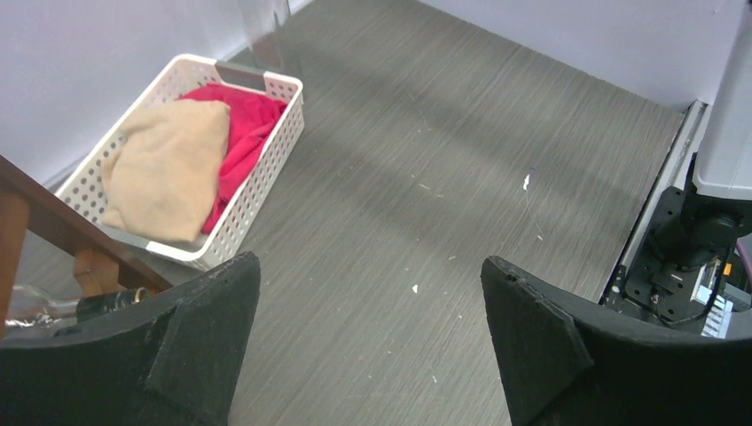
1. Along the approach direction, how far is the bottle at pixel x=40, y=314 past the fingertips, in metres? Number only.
0.047
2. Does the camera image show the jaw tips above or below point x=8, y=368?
above
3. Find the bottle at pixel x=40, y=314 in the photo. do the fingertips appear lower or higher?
higher
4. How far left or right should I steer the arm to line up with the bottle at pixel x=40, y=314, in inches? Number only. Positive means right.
-10.1
